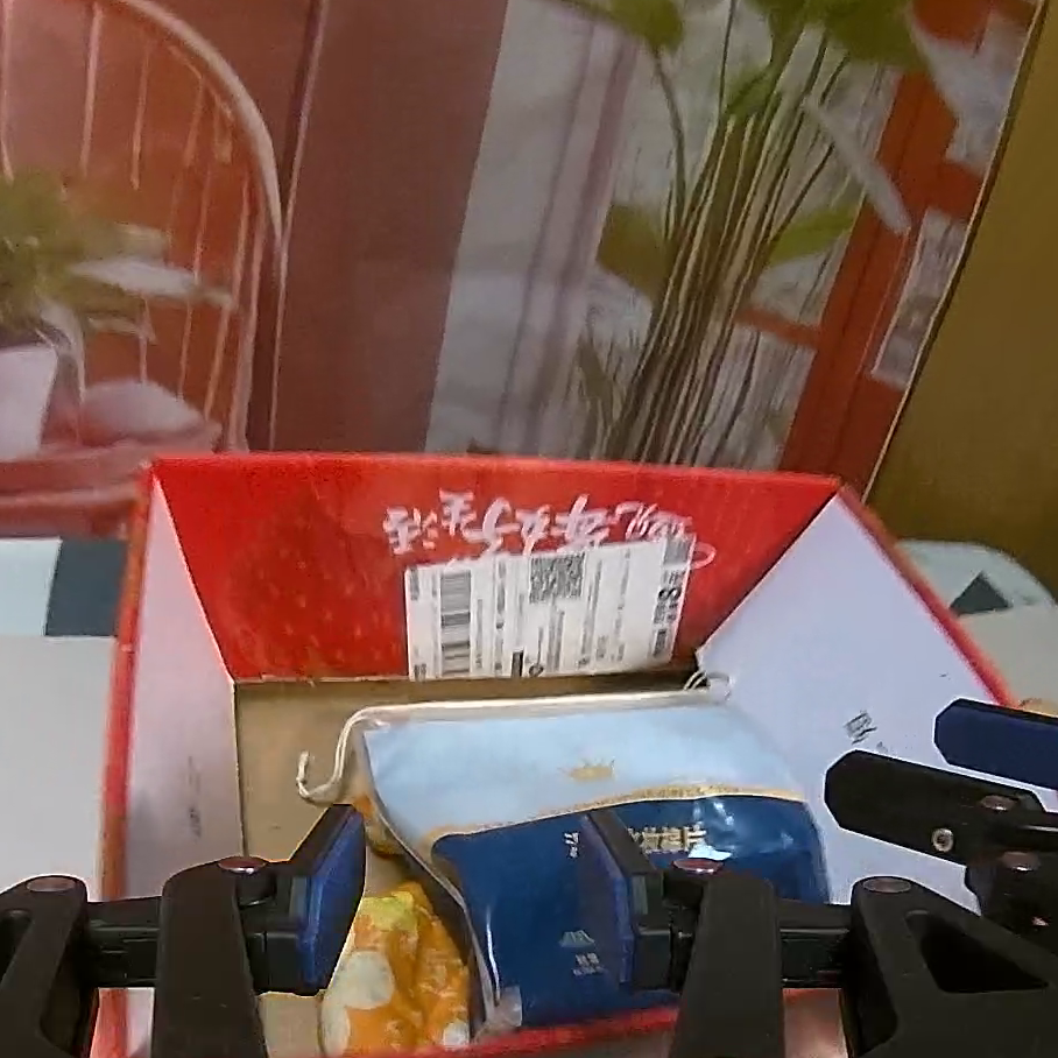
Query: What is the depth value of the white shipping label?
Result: 38.7 cm
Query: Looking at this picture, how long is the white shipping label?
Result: 12.8 cm
